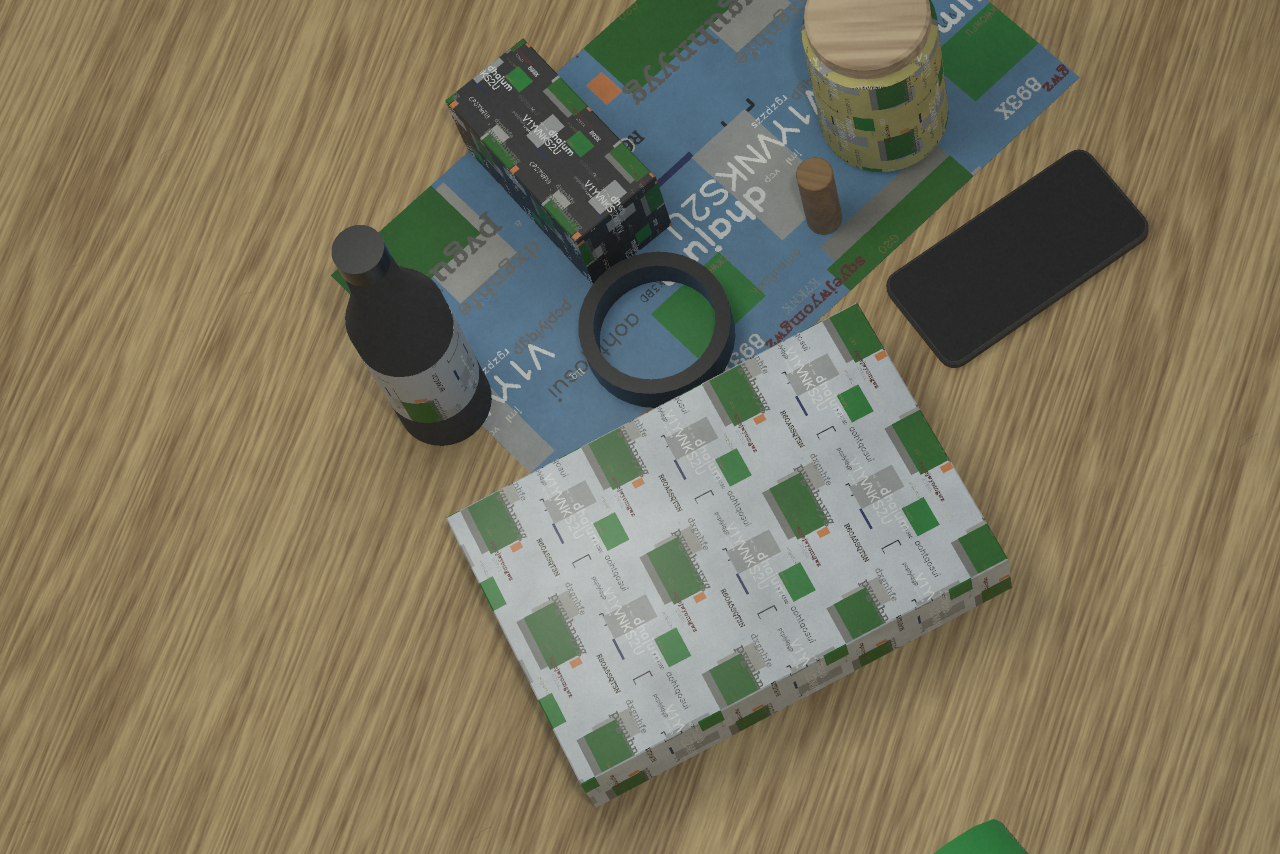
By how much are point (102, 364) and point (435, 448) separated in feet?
0.757

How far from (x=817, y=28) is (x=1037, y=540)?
0.331 metres

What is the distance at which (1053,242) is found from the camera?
1.864 metres

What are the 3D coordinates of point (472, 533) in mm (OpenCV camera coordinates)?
(-100, 63, 1803)

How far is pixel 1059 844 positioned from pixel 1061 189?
16.17 inches

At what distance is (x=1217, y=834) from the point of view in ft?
5.665

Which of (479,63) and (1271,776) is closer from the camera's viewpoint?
(1271,776)

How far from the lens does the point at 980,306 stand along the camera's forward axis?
1.856m

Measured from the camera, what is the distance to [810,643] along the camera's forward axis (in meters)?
1.747

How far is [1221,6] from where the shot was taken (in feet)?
6.277

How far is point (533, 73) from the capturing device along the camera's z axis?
1889 mm

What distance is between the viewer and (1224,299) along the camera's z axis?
6.045ft

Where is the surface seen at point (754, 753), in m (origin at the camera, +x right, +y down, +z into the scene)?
(0.067, 0.192, 1.785)

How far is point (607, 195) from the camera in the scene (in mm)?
1851

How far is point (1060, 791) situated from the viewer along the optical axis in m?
1.749

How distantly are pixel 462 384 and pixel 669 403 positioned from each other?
126mm

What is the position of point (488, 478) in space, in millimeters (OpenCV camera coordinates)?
(-94, 32, 1873)

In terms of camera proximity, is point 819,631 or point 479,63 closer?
point 819,631

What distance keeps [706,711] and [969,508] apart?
193 millimetres

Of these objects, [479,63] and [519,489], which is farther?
[479,63]

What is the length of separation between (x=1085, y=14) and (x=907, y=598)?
423mm
